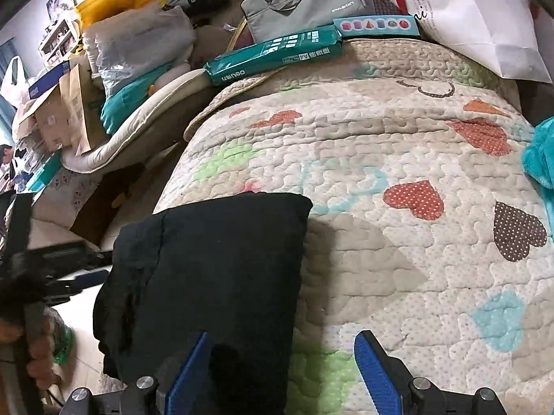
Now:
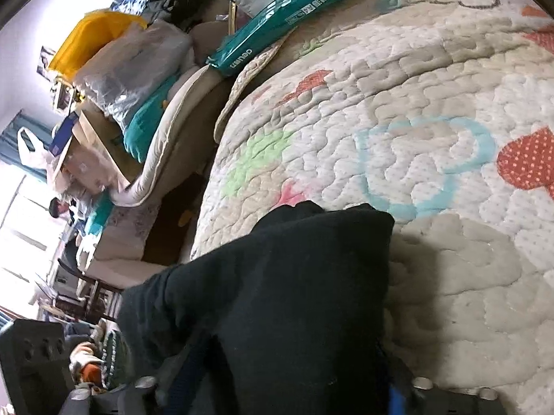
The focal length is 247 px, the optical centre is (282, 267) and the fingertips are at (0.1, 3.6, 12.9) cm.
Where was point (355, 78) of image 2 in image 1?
[315, 126]
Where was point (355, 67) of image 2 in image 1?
[318, 119]
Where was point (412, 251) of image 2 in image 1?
[322, 228]
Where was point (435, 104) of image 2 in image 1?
[359, 155]
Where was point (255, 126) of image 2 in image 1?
[231, 135]
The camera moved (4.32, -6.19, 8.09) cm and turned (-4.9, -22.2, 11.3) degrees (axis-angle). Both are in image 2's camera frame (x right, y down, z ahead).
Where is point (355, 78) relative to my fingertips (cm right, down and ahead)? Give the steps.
Same point in image 1: (315, 126)
Lens distortion: too large to triangulate
Estimated depth ≈ 16.7 cm
Right of the camera ≈ 6.6 cm
Down from the camera ≈ -17.3 cm
Offset = (right, down, depth) − fingertips = (6.6, -17.3, 16.7) − (0.1, 3.6, 12.9) = (6.5, -20.9, 3.8) cm
If I closed now, would that point be between the fingertips? no
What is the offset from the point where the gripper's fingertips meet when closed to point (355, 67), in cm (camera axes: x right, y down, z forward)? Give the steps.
Same point in image 1: (318, 119)
Lens distortion: too large to triangulate
Estimated depth ≈ 16.3 cm
Right of the camera ≈ 6.7 cm
Down from the camera ≈ -18.5 cm
Offset = (right, down, depth) − fingertips = (6.7, -18.5, 16.3) − (0.1, 3.6, 12.9) = (6.6, -22.1, 3.4) cm
If I closed now, would that point be between the fingertips? no
